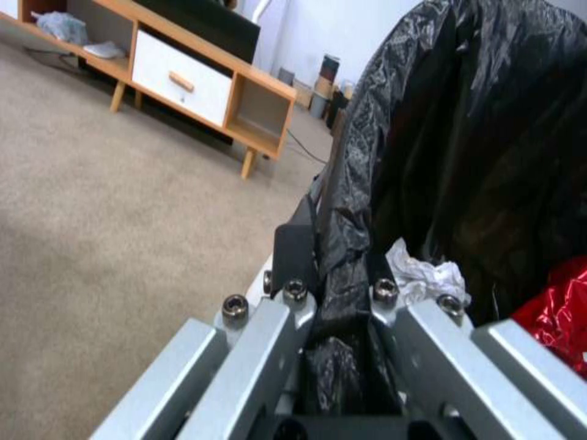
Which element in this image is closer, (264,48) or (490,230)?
(490,230)

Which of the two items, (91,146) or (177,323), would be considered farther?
(91,146)

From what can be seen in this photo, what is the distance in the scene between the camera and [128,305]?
726 millimetres

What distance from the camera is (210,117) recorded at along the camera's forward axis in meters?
1.45

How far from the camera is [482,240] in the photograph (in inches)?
8.61

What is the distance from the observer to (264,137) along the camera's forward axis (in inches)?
63.59

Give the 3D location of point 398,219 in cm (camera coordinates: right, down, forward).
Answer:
(7.3, 0.1, 20.8)

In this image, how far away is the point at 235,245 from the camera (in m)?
1.09

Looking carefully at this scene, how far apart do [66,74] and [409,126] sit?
196.4 centimetres

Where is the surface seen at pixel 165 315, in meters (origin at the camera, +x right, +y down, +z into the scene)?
(-0.325, 0.186, 0.749)

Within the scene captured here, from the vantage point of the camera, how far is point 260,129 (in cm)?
171.3

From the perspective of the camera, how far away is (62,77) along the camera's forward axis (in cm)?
153.2

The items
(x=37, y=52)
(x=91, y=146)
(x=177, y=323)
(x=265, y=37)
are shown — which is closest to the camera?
(x=177, y=323)

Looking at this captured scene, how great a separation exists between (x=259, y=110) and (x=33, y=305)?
1279 mm

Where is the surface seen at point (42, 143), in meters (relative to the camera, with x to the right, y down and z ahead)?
(-0.903, -0.200, 1.055)

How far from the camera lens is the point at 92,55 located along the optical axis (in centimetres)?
138.5

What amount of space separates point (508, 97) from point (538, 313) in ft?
0.33

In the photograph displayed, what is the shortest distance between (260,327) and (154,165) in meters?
1.35

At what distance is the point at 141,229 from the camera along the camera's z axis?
0.94 metres

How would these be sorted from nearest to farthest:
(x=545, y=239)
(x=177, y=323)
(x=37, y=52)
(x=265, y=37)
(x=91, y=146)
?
(x=545, y=239) → (x=177, y=323) → (x=91, y=146) → (x=37, y=52) → (x=265, y=37)

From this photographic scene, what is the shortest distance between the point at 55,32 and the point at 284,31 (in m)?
3.33

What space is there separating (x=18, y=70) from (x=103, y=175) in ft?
2.56

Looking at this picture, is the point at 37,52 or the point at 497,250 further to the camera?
the point at 37,52
